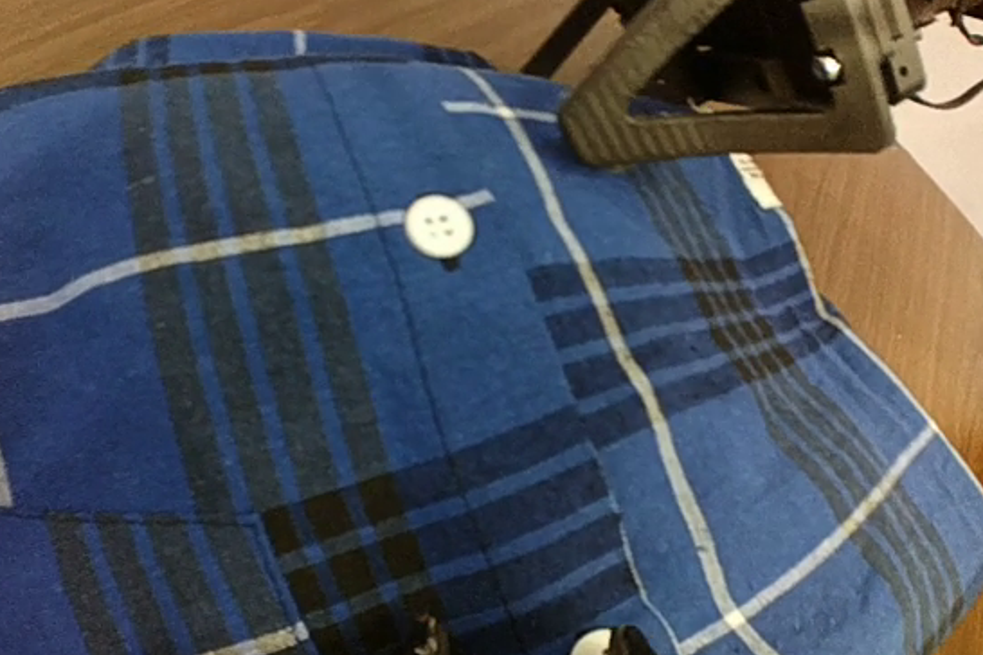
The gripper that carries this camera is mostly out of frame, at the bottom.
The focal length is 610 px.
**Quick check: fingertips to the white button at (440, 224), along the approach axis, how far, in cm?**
The white button at (440, 224) is 5.0 cm ahead.

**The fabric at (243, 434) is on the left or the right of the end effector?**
That's left.

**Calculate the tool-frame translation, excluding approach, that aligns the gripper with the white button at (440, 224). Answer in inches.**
Shift 0.7 in to the left and 2.4 in up.

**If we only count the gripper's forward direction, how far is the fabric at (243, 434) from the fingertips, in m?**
Approximately 0.015 m.

